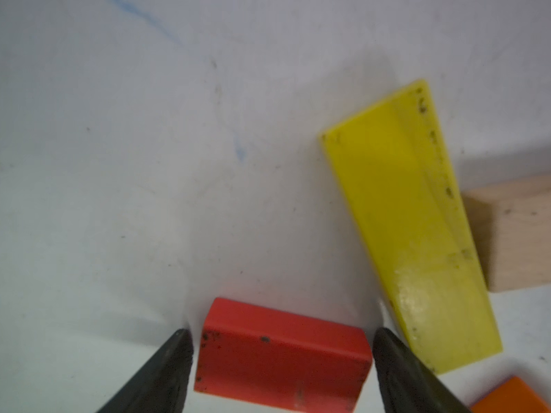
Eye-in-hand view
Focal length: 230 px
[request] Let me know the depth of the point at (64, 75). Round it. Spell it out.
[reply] seven centimetres
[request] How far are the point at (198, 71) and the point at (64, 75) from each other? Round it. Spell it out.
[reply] four centimetres
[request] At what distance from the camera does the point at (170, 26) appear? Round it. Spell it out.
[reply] six centimetres
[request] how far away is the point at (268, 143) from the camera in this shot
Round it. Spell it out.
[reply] seven centimetres
